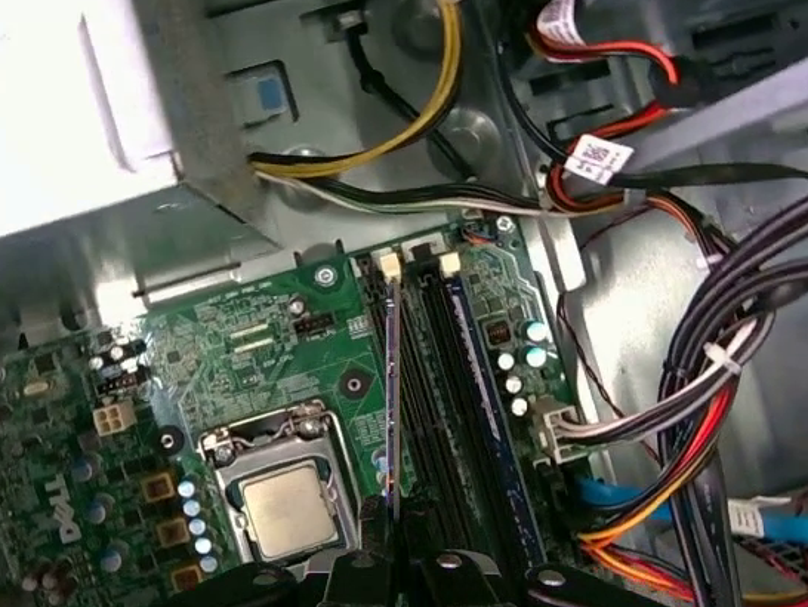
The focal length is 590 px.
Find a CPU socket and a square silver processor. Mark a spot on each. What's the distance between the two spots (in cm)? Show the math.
CPU socket: pixel (280, 467), depth ~ 22.3 cm
Square silver processor: pixel (290, 511), depth ~ 22.3 cm
Difference in the image plane ~ 1.7 cm
Depth difference = 22.3 - 22.3 = 0.0 cm
Total distance = sqrt(difference in the image plane**2 + depth difference**2) = sqrt(1.7**2 + 0.0**2) = 1.7 cm
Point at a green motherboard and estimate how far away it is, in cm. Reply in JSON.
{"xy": [116, 489], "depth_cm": 22.6}
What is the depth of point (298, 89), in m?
0.24
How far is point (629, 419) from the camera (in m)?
0.19
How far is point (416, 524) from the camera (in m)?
0.13
